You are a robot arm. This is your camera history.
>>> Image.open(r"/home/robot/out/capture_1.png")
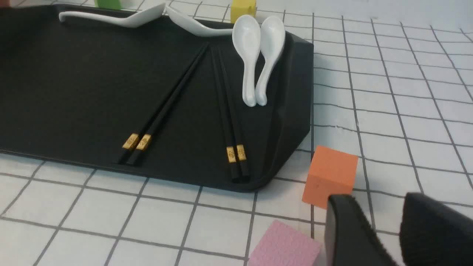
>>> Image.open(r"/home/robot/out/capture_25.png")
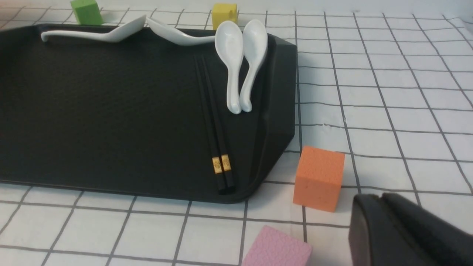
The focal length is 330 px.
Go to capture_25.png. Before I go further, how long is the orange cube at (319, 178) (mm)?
50
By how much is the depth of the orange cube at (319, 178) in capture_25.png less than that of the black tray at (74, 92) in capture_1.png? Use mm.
109
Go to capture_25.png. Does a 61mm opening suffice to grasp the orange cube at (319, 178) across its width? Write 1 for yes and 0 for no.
1
